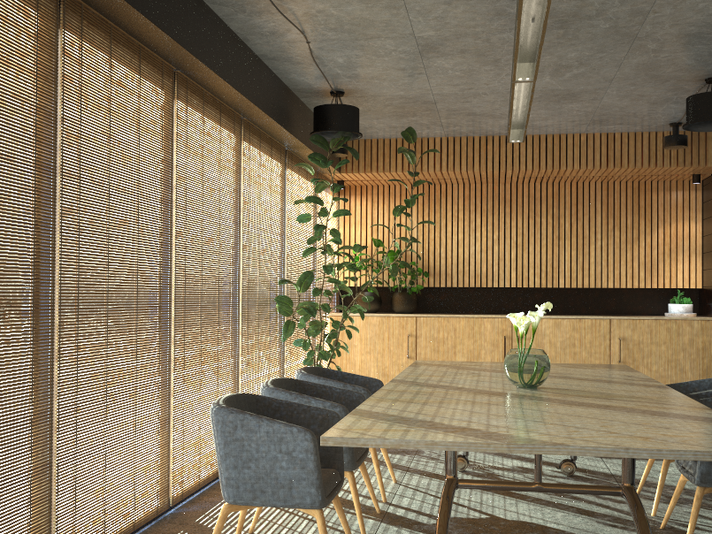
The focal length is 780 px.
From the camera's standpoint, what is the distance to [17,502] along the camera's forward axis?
12.0 ft

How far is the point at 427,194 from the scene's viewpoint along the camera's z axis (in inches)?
431

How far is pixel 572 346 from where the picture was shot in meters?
9.93

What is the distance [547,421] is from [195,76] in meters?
3.56

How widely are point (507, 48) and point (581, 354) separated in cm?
490

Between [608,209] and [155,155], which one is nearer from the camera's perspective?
[155,155]

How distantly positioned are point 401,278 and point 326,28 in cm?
550

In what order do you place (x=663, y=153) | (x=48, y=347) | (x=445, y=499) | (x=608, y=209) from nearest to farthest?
(x=445, y=499)
(x=48, y=347)
(x=663, y=153)
(x=608, y=209)

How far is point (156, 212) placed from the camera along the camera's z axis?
17.0 feet

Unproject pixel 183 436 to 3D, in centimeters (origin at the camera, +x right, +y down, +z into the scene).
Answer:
(-123, 121, 560)

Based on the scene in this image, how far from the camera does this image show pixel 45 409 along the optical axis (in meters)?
3.89

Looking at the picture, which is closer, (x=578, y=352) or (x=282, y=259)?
(x=282, y=259)

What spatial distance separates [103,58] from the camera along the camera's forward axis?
177 inches

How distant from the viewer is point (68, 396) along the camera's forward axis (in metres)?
4.10

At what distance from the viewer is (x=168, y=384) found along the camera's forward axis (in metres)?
5.41

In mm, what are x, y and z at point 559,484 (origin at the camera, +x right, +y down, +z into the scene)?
(971, 1040, 3712)

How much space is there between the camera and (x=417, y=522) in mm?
5162

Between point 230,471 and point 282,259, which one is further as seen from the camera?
point 282,259

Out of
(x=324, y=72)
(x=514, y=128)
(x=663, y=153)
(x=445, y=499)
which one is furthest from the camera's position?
(x=663, y=153)

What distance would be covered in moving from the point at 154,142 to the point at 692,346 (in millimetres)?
7351

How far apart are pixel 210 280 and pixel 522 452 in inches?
144

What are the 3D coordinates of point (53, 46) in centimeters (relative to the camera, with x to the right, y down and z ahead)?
(-152, -111, 399)

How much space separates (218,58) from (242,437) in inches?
114
